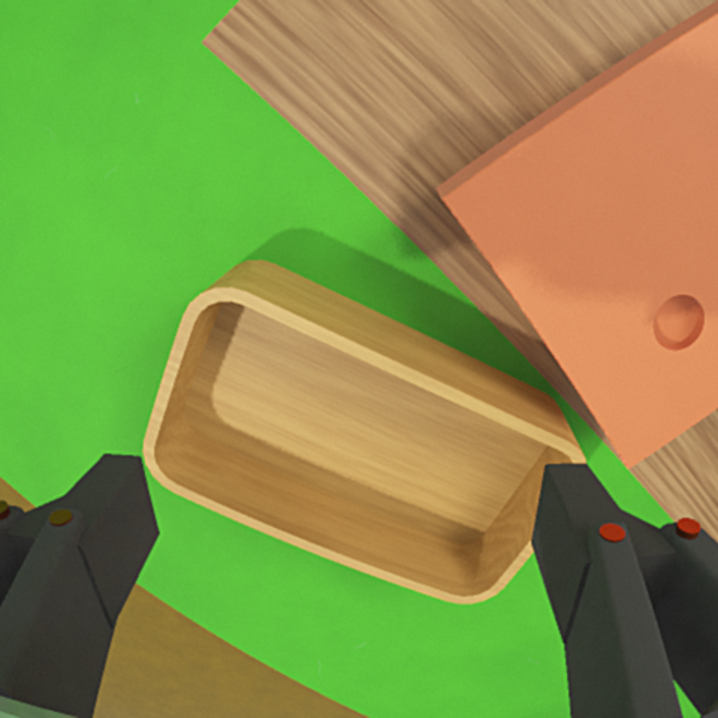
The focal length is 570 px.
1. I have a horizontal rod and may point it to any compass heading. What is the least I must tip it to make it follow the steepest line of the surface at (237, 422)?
0 degrees.
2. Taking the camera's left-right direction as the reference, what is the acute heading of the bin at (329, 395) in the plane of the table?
25 degrees.
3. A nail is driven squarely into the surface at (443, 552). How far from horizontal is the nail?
0 degrees.
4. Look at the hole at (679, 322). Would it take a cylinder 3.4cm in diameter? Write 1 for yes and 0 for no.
0
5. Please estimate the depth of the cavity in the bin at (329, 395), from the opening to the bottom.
3.7cm.
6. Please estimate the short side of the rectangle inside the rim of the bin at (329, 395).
8.3cm.
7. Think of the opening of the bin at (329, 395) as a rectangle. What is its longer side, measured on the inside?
15.3cm.
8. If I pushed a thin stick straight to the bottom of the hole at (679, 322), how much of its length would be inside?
0.6cm.
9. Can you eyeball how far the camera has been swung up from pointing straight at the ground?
23 degrees.
